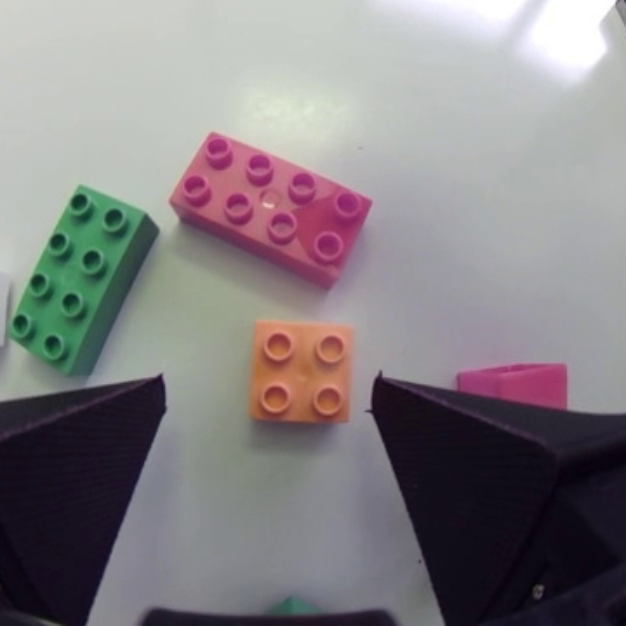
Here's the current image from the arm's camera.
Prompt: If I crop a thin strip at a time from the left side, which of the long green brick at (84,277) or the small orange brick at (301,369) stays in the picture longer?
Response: the small orange brick

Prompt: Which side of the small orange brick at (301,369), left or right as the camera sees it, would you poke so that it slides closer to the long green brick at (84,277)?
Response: right

